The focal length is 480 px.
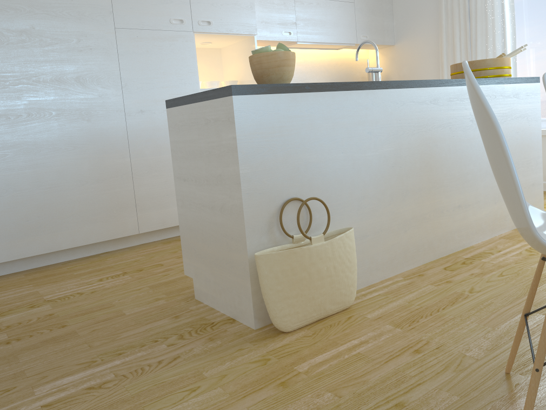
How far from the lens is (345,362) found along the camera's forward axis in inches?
63.0

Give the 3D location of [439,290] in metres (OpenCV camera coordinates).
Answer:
(0.74, 0.38, 2.14)

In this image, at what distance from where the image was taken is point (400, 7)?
16.7ft

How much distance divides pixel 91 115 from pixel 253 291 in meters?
1.97

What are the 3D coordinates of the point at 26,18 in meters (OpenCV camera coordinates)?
(-1.53, -1.16, 2.91)

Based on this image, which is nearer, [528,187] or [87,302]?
[87,302]

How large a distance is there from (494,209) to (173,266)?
197 centimetres

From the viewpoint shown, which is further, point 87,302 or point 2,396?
point 87,302

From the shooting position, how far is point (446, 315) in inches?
74.1

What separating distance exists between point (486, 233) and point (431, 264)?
58 centimetres

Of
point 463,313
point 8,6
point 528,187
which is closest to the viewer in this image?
point 463,313

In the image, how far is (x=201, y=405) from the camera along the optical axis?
1427 mm

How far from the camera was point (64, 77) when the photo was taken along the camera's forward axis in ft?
10.1

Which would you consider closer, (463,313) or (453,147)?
(463,313)

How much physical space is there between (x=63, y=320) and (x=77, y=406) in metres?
0.80

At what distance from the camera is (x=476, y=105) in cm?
106

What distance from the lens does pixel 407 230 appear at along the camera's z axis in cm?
242

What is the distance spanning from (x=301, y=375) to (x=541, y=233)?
816 mm

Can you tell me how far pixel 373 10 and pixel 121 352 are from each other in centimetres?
443

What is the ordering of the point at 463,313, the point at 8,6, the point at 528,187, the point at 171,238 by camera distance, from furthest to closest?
the point at 171,238 → the point at 528,187 → the point at 8,6 → the point at 463,313

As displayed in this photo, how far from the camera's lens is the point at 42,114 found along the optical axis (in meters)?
3.01

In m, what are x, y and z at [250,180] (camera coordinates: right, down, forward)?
(-0.09, -0.10, 1.84)

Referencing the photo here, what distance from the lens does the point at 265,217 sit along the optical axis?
190 cm
